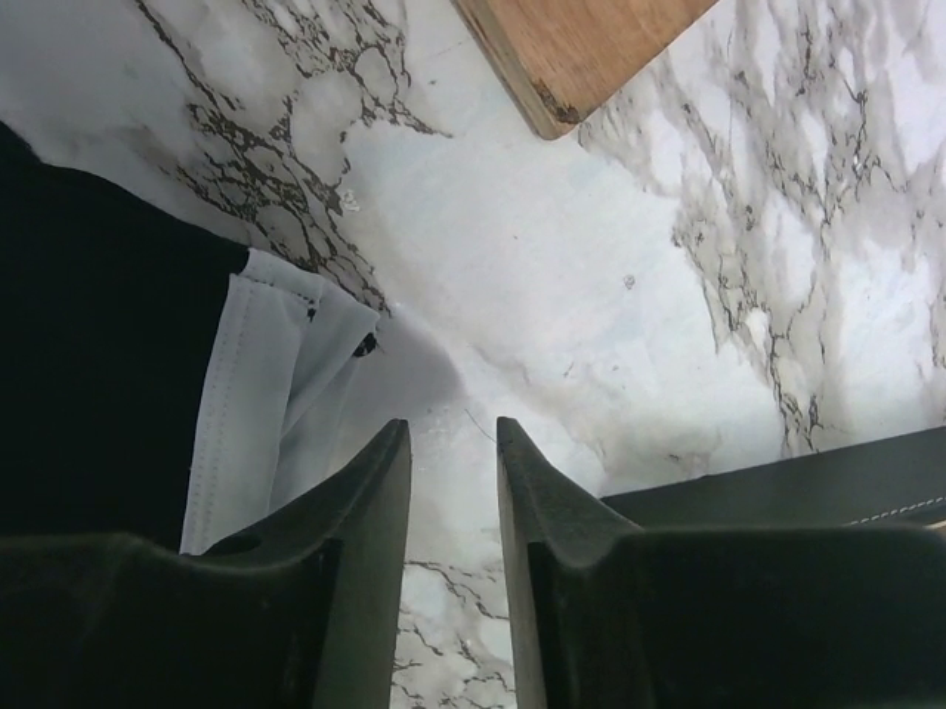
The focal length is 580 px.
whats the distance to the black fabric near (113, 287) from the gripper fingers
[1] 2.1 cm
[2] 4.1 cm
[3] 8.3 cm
3

